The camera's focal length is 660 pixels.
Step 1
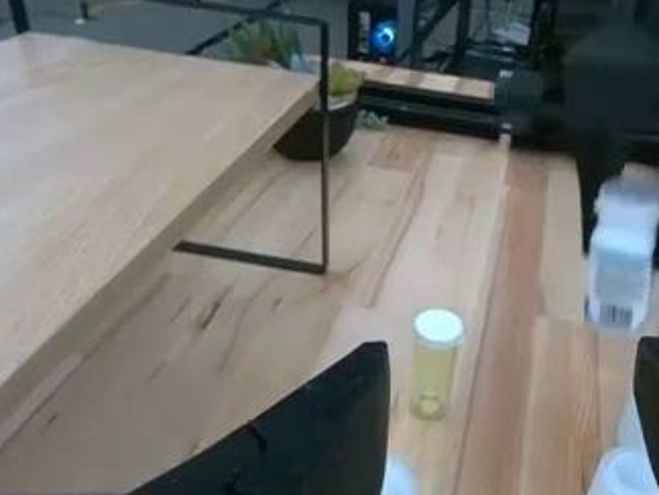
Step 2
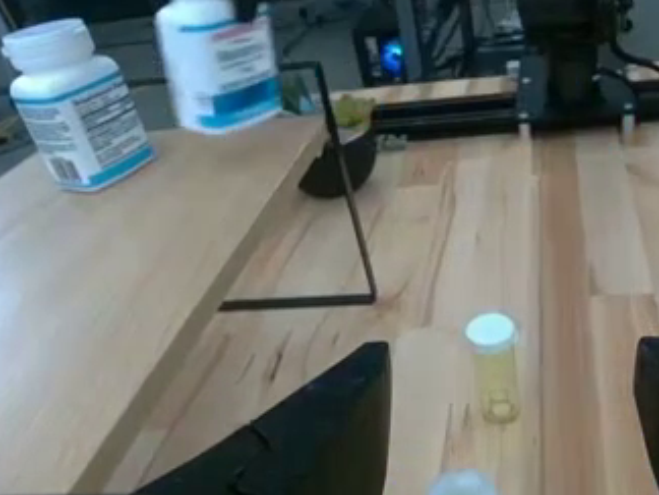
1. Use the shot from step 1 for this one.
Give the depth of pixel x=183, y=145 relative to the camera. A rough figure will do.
Roughly 33cm.
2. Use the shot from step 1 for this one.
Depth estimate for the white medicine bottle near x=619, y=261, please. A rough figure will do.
Looks like 35cm.
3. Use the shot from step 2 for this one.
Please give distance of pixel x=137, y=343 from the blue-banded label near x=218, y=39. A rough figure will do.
Somewhere around 16cm.
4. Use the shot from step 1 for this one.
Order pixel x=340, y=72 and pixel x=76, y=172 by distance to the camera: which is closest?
Pixel x=76, y=172.
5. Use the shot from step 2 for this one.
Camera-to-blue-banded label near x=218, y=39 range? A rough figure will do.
Around 34cm.
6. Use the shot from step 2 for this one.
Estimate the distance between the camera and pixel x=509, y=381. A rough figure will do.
35cm, roughly.
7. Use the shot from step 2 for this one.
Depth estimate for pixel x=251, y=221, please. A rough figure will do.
The camera is 32cm from pixel x=251, y=221.
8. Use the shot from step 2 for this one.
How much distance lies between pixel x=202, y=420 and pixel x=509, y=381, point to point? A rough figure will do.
That's roughly 20cm.
